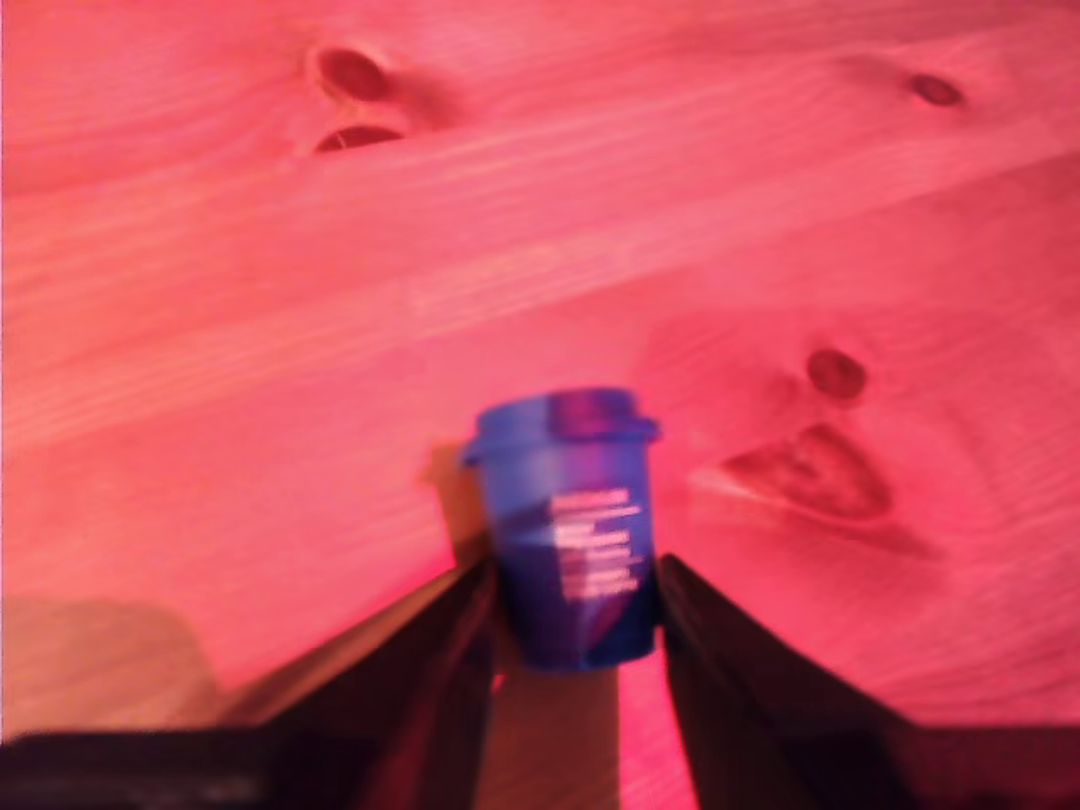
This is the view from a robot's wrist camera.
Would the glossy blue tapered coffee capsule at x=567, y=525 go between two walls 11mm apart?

No.

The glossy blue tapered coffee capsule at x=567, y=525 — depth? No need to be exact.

12cm.

